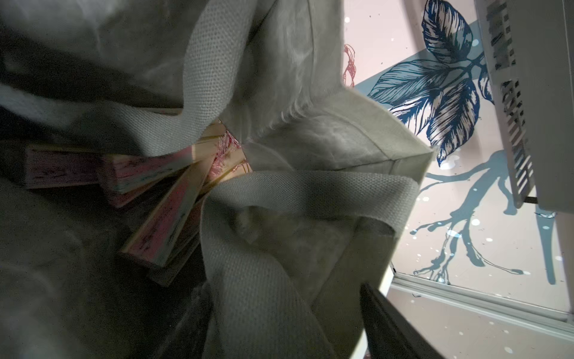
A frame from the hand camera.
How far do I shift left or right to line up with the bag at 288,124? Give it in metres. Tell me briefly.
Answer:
Something like 0.001m right.
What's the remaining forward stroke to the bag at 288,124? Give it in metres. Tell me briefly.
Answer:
Roughly 0.109m.
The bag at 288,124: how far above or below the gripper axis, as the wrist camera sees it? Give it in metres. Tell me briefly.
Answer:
Move 0.050m up.
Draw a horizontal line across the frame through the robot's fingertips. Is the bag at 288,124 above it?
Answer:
Yes.
